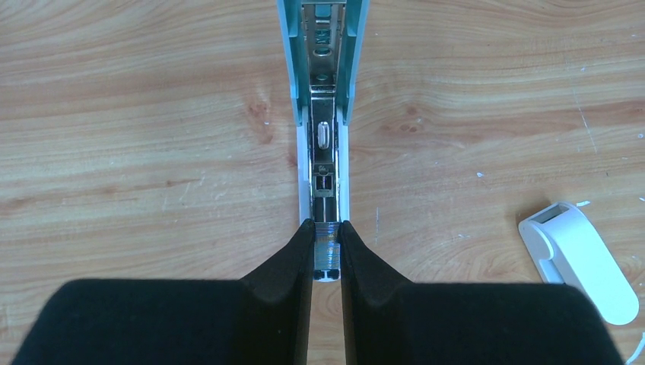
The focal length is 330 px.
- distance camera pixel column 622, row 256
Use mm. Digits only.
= 210
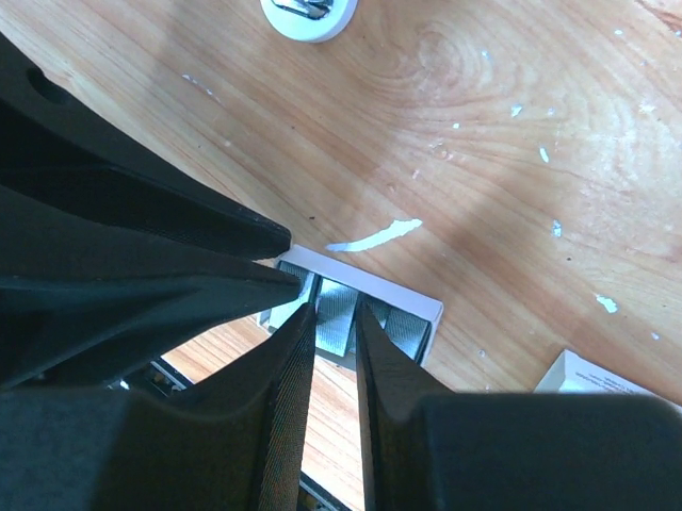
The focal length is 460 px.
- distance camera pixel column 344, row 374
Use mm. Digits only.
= 172
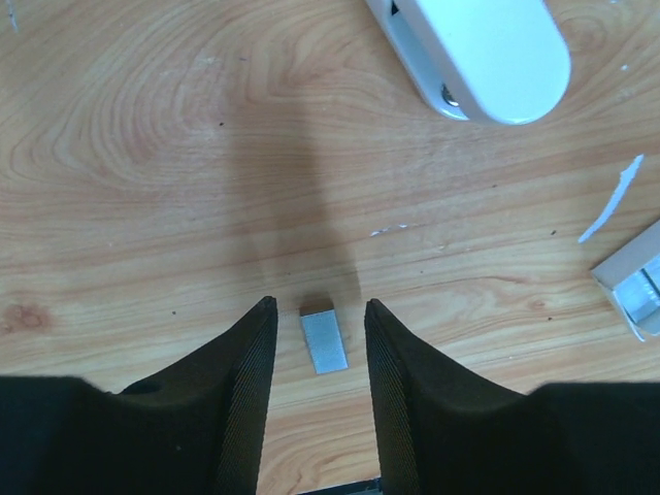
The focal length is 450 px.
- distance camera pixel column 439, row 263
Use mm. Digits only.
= 159
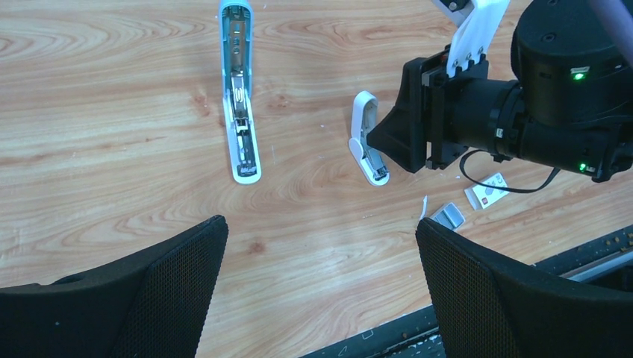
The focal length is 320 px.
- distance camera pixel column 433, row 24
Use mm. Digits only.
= 486
